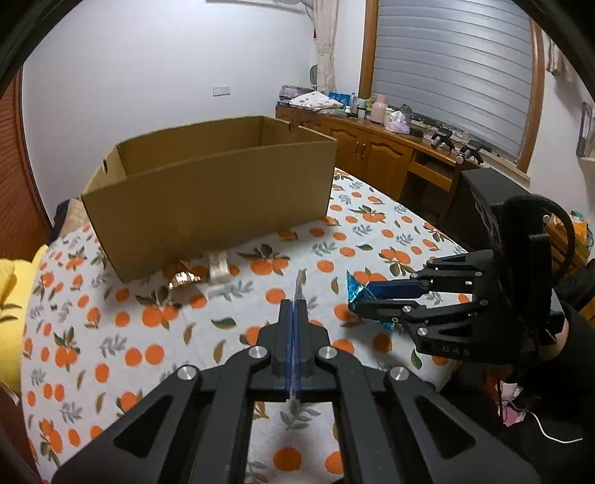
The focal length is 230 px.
Distance between the box at (208, 190) and the surface at (163, 77) please
Use centimetres. Answer in a sentence.
Answer:
That's roughly 197.6 cm.
Distance between the surface at (463, 285) and the surface at (433, 387) please
Use centimetres. Answer in a sentence.
Answer:
That's roughly 9.8 cm.
Distance between the surface at (486, 256) and the surface at (124, 120) please
Use centimetres. Answer in a sentence.
Answer:
That's roughly 221.3 cm.
Distance between the surface at (452, 268) and the surface at (268, 63) please
Use centimetres. Answer in a sentence.
Answer:
That's roughly 239.1 cm.
Estimate depth: the box at (208, 190). Use centimetres. Tell me briefly.
Answer:
Around 21.6 cm.
How much distance separates the camera from the surface at (124, 120), in centimetres? Answer in a sentence.
Answer:
I'd say 126.6 cm.
Is the surface at (463, 285) farther from the camera than the surface at (163, 77), or is it the other way around? Answer in a sentence.
Answer:
The farther one is the surface at (163, 77).
